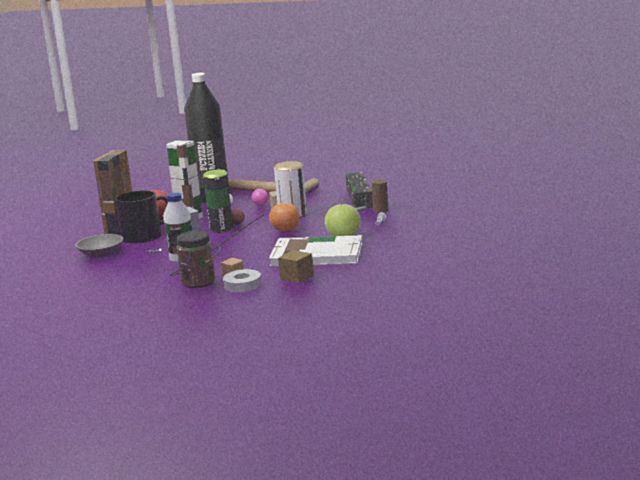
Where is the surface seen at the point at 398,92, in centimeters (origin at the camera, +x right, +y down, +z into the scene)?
(27.8, -52.3, 374.9)

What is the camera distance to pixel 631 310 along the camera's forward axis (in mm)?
1776

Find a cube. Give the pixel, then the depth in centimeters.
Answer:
(296, 266), 201.3 centimeters

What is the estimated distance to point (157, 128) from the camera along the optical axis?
11.481 ft

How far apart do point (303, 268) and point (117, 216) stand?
577 mm

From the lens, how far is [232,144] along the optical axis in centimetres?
318.7

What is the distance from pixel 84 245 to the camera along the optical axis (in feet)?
7.573

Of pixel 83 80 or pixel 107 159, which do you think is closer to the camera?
pixel 107 159

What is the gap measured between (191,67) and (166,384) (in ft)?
10.525

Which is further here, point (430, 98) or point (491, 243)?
point (430, 98)

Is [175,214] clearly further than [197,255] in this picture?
Yes

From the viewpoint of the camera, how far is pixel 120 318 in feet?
6.328

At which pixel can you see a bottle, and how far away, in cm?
(205, 130), 254.4 cm

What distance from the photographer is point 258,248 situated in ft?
7.356

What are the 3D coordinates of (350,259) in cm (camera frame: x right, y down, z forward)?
(6.1, 3.9, 210.6)

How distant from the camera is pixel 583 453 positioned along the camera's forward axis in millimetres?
1358

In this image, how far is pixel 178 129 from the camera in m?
3.457

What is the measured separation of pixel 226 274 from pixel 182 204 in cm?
22.2

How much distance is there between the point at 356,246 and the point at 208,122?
0.598m
